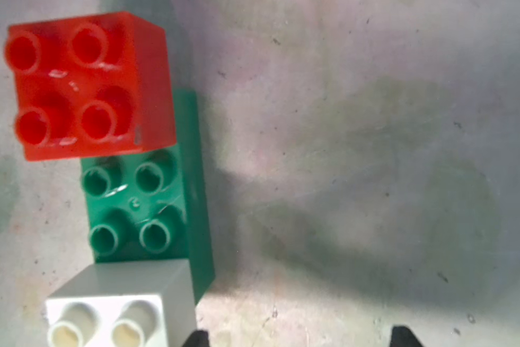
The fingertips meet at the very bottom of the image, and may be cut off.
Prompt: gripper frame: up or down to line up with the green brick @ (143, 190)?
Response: up

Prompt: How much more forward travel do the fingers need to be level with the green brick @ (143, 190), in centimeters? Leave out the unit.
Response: 2.0

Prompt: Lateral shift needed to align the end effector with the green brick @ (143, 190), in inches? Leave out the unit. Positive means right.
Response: -1.6

